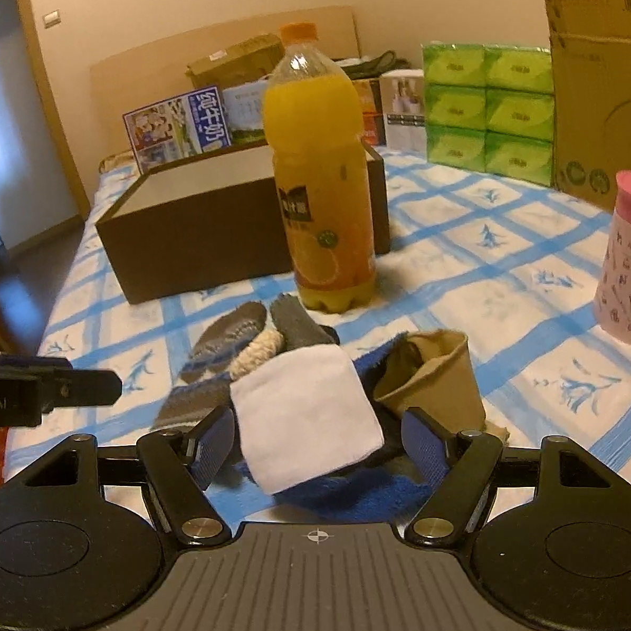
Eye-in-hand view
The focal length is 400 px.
Operator: width of the orange juice bottle more than 5.2 cm? Return JSON.
Robot: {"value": true}
Operator: Please state whether the orange juice bottle is down or up from the white cloth located at (305, 412) in the image frame. Return JSON.
Robot: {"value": "up"}
